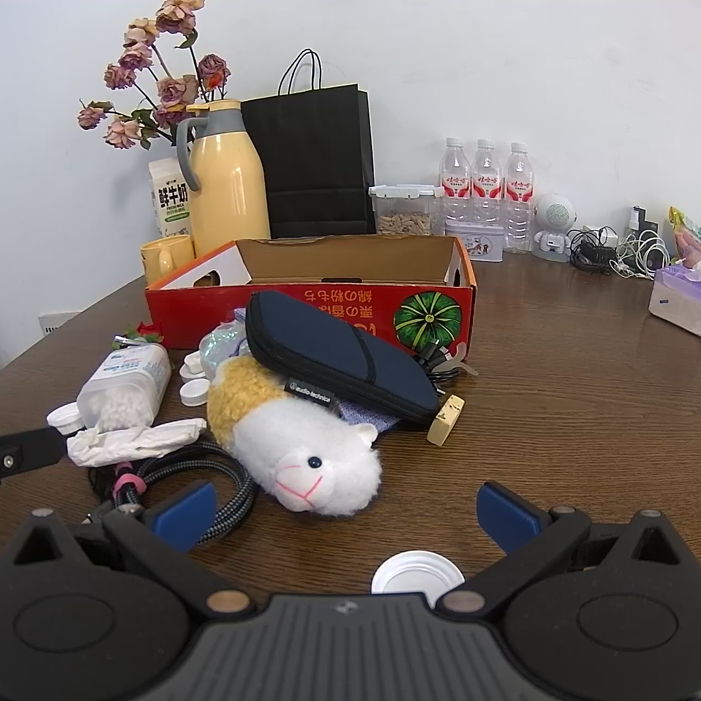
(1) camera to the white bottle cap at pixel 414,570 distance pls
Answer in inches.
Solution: The camera is 6.6 in from the white bottle cap at pixel 414,570.
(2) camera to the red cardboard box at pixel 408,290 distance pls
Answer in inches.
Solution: The camera is 12.7 in from the red cardboard box at pixel 408,290.
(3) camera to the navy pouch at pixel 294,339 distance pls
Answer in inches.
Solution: The camera is 8.4 in from the navy pouch at pixel 294,339.
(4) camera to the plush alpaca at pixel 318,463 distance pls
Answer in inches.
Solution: The camera is 7.4 in from the plush alpaca at pixel 318,463.
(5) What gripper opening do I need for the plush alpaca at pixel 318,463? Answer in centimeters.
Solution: I'd put it at 5.3 cm.
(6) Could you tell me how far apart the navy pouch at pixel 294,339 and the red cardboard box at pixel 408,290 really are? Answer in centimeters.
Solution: roughly 14.5 cm
